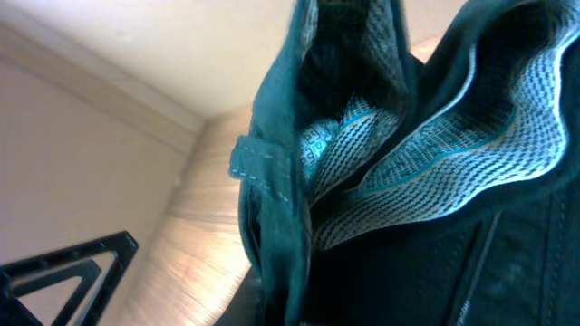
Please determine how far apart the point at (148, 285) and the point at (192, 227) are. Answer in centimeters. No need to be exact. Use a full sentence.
The estimated distance from the point at (192, 227) to the point at (148, 285) is 17 centimeters.
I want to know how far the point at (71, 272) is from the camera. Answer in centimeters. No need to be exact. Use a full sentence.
The camera sees the point at (71, 272) at a depth of 15 centimeters.
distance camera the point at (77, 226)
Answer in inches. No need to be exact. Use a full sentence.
The range from the camera to the point at (77, 226) is 25 inches.
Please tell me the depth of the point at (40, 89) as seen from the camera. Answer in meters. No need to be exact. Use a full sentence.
The z-distance from the camera to the point at (40, 89) is 0.60 meters.
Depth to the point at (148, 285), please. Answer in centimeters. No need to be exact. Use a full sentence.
The distance from the camera to the point at (148, 285) is 62 centimeters.
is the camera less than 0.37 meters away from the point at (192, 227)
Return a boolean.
False
